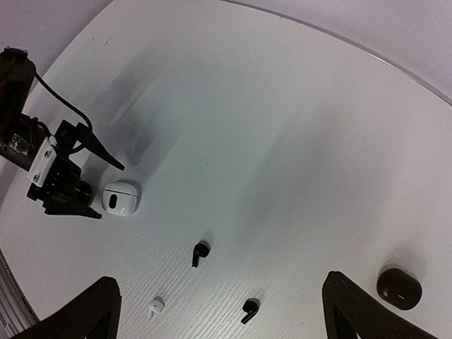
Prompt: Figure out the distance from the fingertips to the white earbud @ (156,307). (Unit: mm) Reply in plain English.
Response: The separation between the fingertips and the white earbud @ (156,307) measures 228 mm.

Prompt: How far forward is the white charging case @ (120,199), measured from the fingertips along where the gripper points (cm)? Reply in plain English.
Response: The fingertips would draw even with the white charging case @ (120,199) after a forward move of 19 cm.

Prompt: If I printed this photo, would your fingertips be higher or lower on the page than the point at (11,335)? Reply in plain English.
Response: In the photo, the fingertips appear higher than the point at (11,335).

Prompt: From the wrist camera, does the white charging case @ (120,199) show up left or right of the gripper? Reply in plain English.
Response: To bring the tool in line with the white charging case @ (120,199), nudge it left.

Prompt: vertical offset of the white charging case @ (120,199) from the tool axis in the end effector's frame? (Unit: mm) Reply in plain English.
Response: The up/down offset of the white charging case @ (120,199) from the tool axis, in the end effector's frame, is 80 mm down.

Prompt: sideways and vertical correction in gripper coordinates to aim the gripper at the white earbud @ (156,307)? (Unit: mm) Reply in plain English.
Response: The sideways and vertical offset from the gripper's axis to the white earbud @ (156,307) is 80 mm left and 187 mm down.

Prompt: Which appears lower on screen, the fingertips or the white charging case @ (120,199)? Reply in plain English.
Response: In the photo, the fingertips appear lower than the white charging case @ (120,199).

